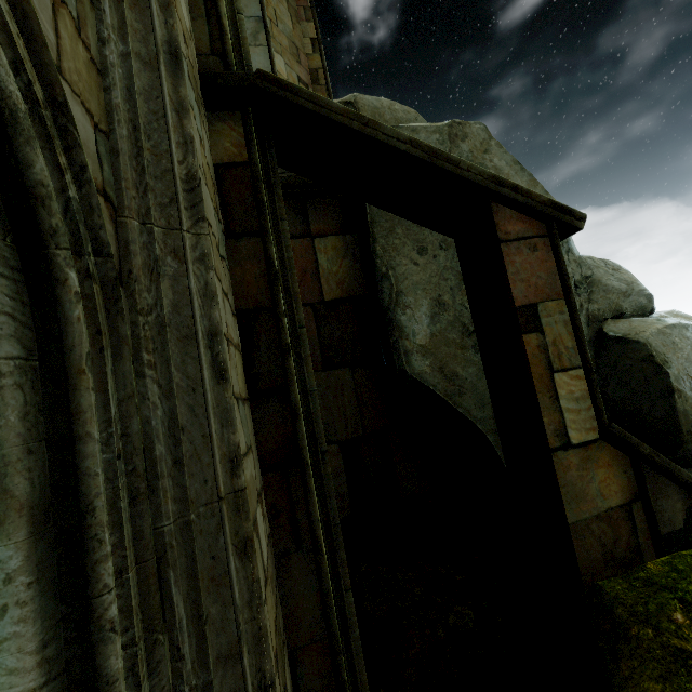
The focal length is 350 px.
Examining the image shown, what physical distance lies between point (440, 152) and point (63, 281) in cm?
330

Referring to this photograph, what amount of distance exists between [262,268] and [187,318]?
4.80 feet

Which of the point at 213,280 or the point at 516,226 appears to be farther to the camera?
the point at 516,226

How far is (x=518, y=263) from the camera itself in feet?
11.2

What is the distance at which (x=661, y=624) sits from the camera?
92.7 inches

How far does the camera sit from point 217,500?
1.59 metres

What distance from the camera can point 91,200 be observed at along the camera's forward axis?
3.97ft

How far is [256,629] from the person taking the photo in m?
1.58

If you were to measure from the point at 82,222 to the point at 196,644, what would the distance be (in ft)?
5.58

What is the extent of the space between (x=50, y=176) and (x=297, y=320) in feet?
6.95

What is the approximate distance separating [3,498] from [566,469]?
12.4 ft

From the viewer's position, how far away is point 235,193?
10.1 ft

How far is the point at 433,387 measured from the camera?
5.36 metres

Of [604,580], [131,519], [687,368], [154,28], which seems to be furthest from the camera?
[687,368]

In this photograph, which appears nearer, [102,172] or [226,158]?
[102,172]

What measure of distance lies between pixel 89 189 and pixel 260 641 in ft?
6.54

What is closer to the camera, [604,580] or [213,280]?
[213,280]

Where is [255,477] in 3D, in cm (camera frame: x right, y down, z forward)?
(-64, 93, 244)

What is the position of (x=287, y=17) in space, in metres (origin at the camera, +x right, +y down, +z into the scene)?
(-1.31, -7.30, 7.70)

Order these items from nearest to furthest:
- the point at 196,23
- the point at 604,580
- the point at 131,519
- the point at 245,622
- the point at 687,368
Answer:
the point at 131,519, the point at 245,622, the point at 604,580, the point at 196,23, the point at 687,368

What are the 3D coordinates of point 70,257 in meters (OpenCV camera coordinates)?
(-0.88, -0.28, 1.11)

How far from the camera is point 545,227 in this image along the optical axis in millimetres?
3541

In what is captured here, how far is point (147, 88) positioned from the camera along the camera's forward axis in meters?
1.79
